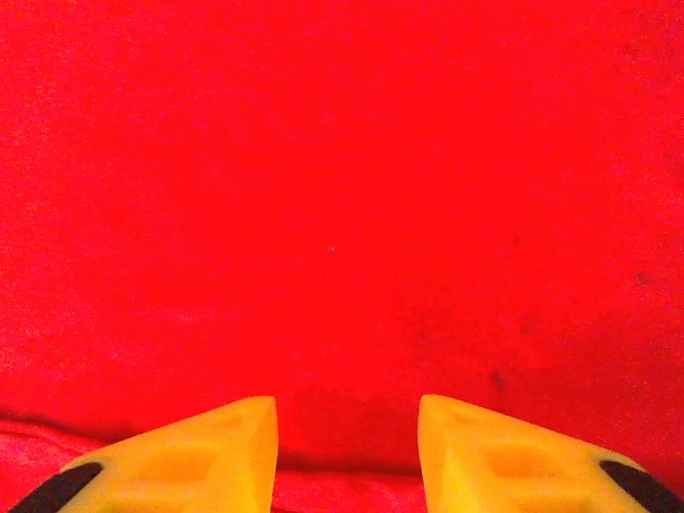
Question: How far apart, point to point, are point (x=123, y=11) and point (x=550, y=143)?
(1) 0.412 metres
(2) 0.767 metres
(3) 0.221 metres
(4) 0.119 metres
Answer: (4)

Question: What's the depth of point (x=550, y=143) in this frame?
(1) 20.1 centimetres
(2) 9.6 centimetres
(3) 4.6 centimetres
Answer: (2)

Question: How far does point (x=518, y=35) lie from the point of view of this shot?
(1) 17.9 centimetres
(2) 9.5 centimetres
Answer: (2)

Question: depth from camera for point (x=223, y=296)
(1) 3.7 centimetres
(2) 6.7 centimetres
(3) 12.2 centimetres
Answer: (3)

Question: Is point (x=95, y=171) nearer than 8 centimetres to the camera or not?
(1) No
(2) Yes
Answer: (1)

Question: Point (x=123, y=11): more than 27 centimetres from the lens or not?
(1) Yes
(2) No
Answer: (2)

